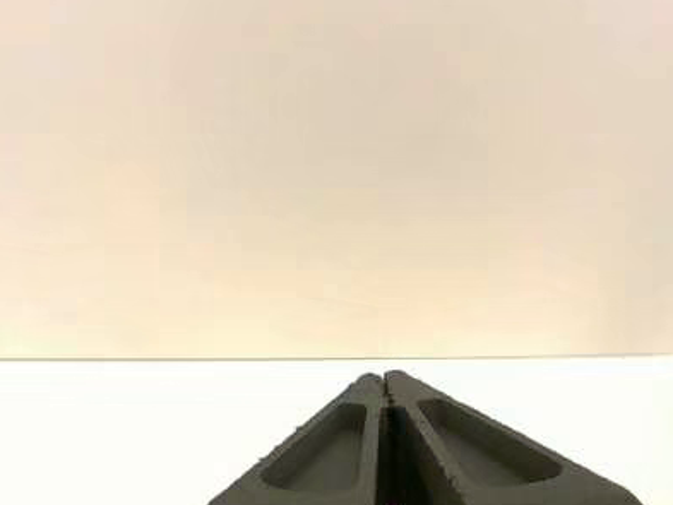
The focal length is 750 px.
**Give me the depth of the point at [541, 363]. Answer in m. Number only.**
0.940

**What's the z-distance of the point at [141, 81] from the camera? Answer in m. Number only.**
0.667

**Camera distance of the point at [216, 326]? Answer in m. Number only.**
0.806

**The point at [305, 184]: more than 1 m from the lens or not? Reply YES or NO.**
NO

**Which one is less deep in the scene, the point at [41, 9] or the point at [521, 83]?**
point at [41, 9]

